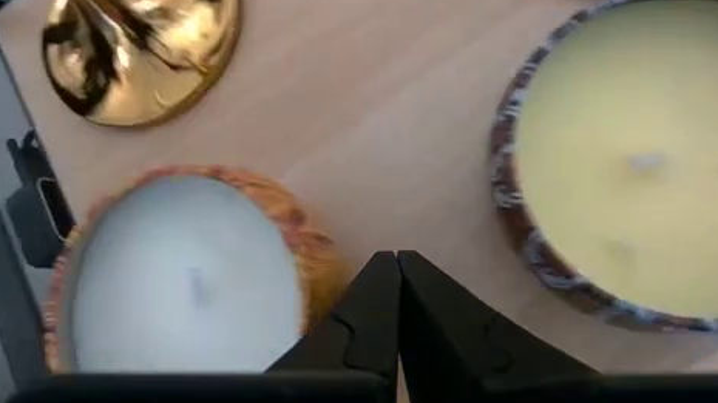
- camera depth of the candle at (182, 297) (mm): 101
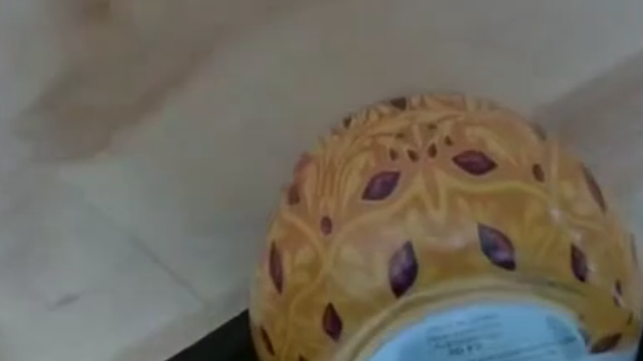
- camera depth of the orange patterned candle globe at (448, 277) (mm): 64
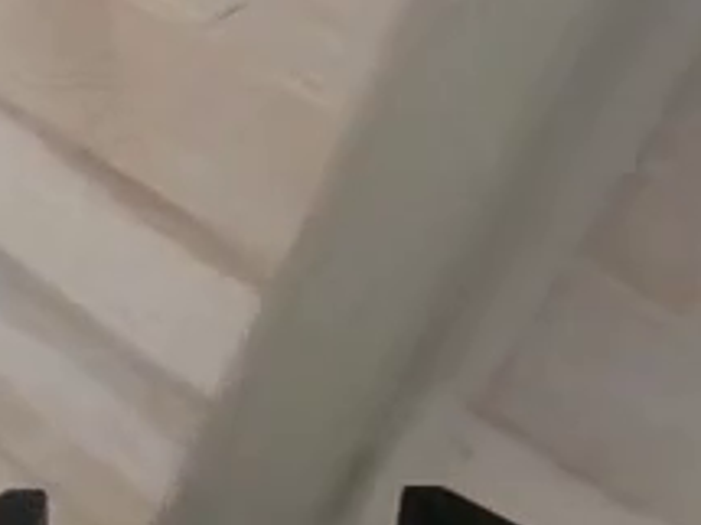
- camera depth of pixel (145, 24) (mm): 301
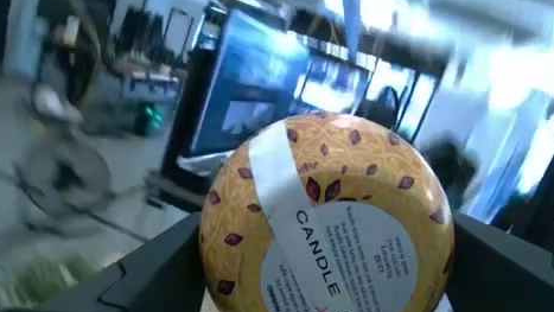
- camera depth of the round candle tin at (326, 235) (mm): 83
